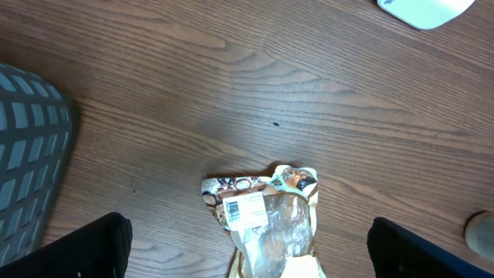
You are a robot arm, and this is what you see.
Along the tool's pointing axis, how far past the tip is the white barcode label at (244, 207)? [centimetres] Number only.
16.8

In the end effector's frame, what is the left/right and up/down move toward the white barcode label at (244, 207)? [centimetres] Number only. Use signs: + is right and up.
(-0.5, -13.7)

